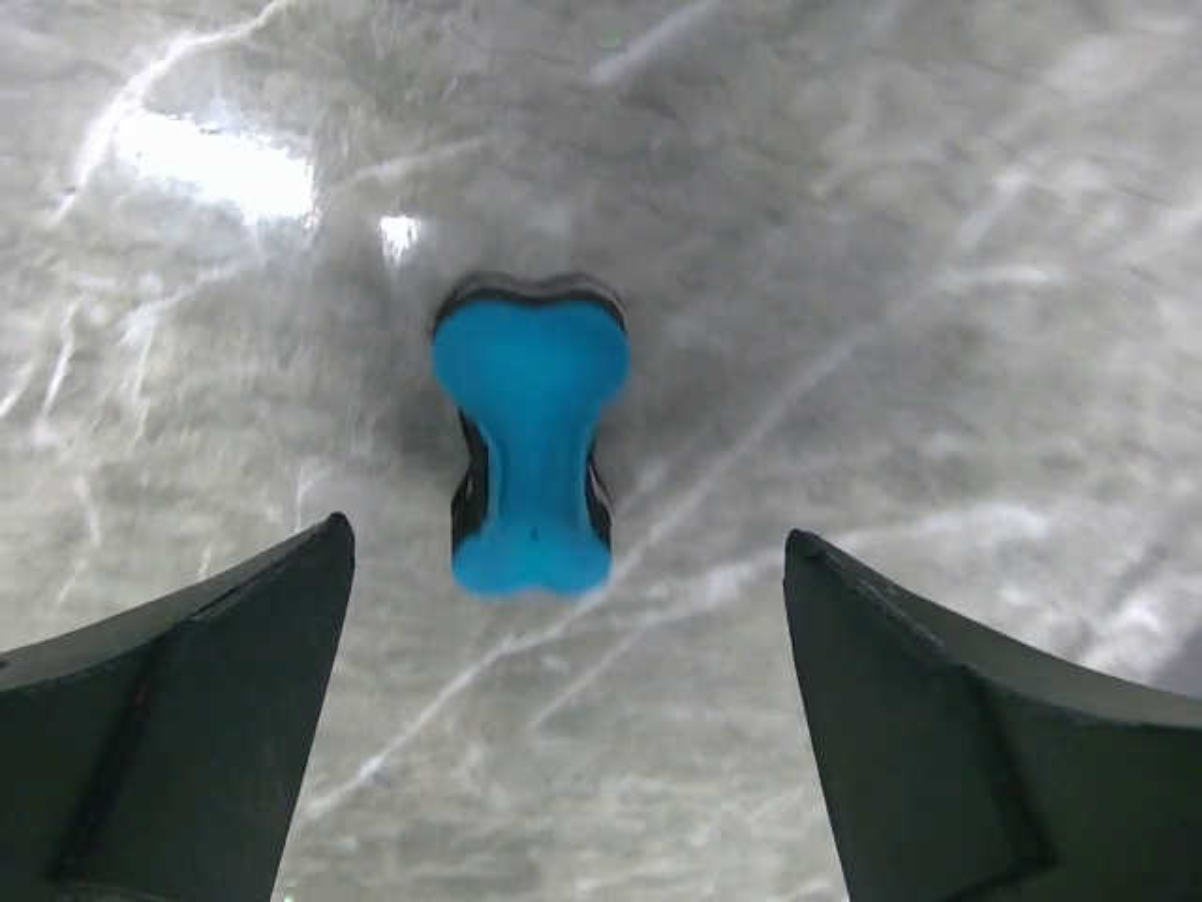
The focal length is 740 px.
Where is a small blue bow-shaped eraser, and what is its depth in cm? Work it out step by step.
Position in the image: (532, 451)
Opposite edges: (530, 280), (530, 587)
Apparent size = 587 - 280 = 307 px
Real size: about 6.8 cm
Distance = focal length * real size / apparent size = 740 * 6.8 / 307 = 16.4 cm
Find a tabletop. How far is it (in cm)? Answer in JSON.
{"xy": [938, 247], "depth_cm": 15.3}
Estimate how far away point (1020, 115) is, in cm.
13.9
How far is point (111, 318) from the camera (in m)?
0.15
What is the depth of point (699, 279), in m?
0.15
